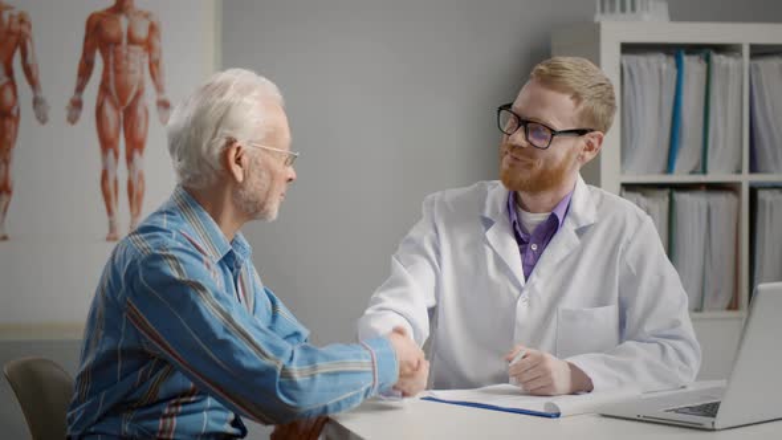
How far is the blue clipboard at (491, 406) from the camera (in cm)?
176.9
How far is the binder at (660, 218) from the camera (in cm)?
338.3
